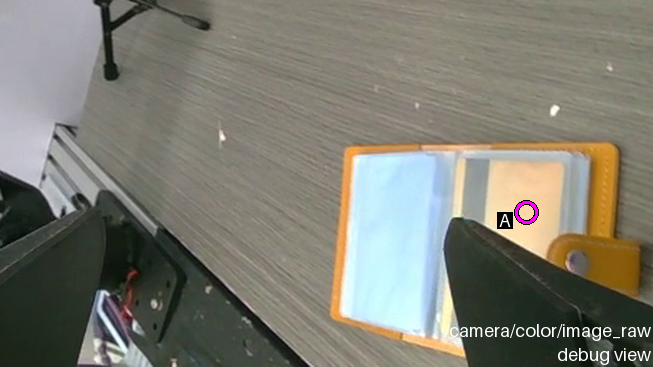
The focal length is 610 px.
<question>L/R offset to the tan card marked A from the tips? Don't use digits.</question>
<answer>Eleven centimetres right</answer>
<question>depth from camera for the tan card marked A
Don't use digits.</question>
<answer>Twenty-seven centimetres</answer>
